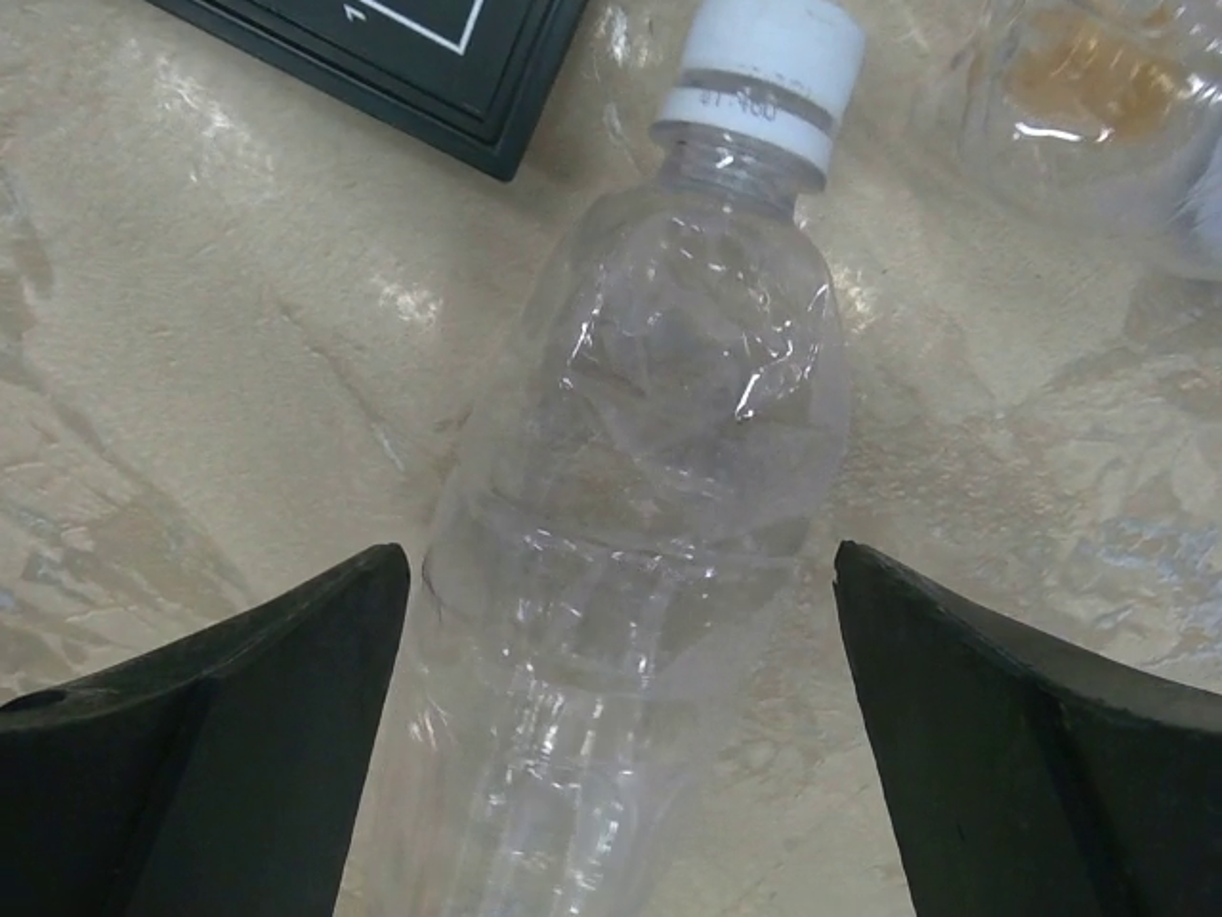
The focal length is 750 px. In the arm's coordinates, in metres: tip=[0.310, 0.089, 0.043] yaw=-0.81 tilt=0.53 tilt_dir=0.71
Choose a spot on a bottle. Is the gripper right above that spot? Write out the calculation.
Bottle: at (652, 447)
Going straight down, the gripper lands at: (617, 518)
Offset right in the image ≈ 0.008 m
Offset up in the image ≈ 0.017 m
Image right, in the arm's axes = (cos(yaw), sin(yaw)) = (cos(-0.81), sin(-0.81)) = (0.689, -0.724)
Image up, in the arm's axes = (-sin(yaw), cos(yaw)) = (0.724, 0.689)
Move = offset right × image right + offset up × image up = 0.008 × (0.689, -0.724) + 0.017 × (0.724, 0.689) = (0.018, 0.006) m
New position = tip + move = (0.310, 0.089) + (0.018, 0.006) = (0.328, 0.095) m
Length of the move = √(0.018² + 0.006²) = 0.019 m
Lined up (within 0.02 m)? 0.019 < 0.02, so yes
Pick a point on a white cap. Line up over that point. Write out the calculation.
White cap: at (799, 46)
Going straight down, the gripper lands at: (617, 518)
Offset right in the image ≈ 0.030 m
Offset up in the image ≈ 0.091 m
Image right, in the arm's axes = (cos(yaw), sin(yaw)) = (cos(-0.81), sin(-0.81)) = (0.689, -0.724)
Image up, in the arm's axes = (-sin(yaw), cos(yaw)) = (0.724, 0.689)
Move = offset right × image right + offset up × image up = 0.030 × (0.689, -0.724) + 0.091 × (0.724, 0.689) = (0.087, 0.041) m
New position = tip + move = (0.310, 0.089) + (0.087, 0.041) = (0.397, 0.130) m
Length of the move = √(0.087² + 0.041²) = 0.096 m
Lined up to begin with (within 0.02 m)? 0.096 ≥ 0.02, so no
